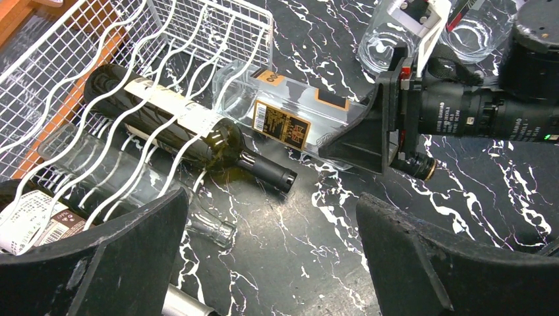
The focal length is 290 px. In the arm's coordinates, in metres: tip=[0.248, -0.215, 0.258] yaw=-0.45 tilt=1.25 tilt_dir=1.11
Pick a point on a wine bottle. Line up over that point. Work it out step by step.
Wine bottle: pixel (20, 227)
Going straight down, the gripper lands at: (263, 241)
Error right in the image ~ -0.256 m
Error up in the image ~ 0.003 m
Image right, in the arm's axes = (cos(yaw), sin(yaw)) = (cos(-0.45), sin(-0.45)) = (0.900, -0.435)
Image up, in the arm's axes = (-sin(yaw), cos(yaw)) = (0.435, 0.900)
Move = error right * image right + error up * image up = -0.256 * (0.900, -0.435) + 0.003 * (0.435, 0.900) = (-0.229, 0.114) m
Goal = tip + move = (0.248, -0.215) + (-0.229, 0.114) = (0.019, -0.101) m
Distance to move = sqrt((-0.229)**2 + 0.114**2) = 0.256 m
Lined up before the move (within 0.02 m)? 0.256 >= 0.02, so no
